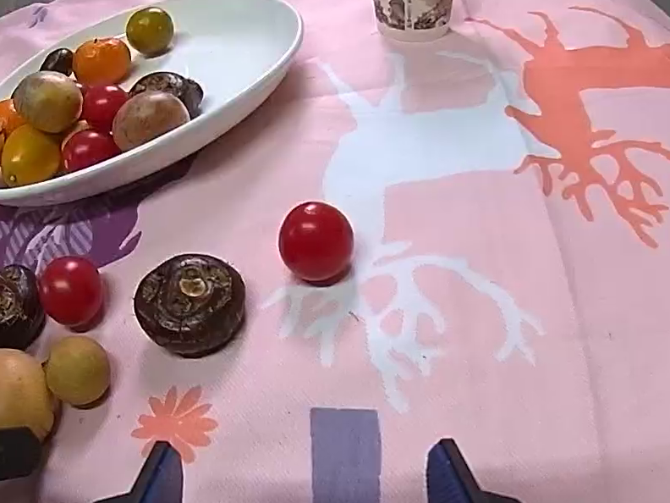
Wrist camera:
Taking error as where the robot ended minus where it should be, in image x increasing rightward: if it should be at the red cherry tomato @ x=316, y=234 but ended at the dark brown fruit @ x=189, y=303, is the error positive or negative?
negative
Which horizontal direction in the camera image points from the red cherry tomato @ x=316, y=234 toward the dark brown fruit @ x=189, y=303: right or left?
left
